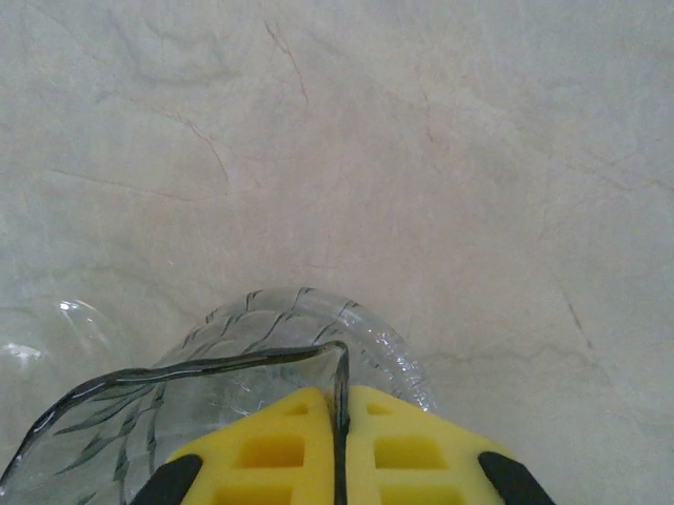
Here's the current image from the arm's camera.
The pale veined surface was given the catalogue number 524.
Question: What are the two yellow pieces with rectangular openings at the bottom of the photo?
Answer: They are the fingers of a gripper.

Question: Camera distance of the point at [295, 325] (cm)?
Answer: 17.8

Question: Say the depth of the spot at [229, 95]. Measure in cm.
Answer: 20.8

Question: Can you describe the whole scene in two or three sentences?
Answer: A gripper with two yellow fingers is holding the edge of a clear piece of glassware with a dark-looking rim. Behind it is a round, clear, patterned dish, and another clear, shiny item is partly in view at the left. They are on a pale, marble-like surface with thin reddish and grey veins.

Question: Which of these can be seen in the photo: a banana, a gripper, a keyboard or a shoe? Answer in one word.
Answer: Gripper

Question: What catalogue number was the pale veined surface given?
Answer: Number 524

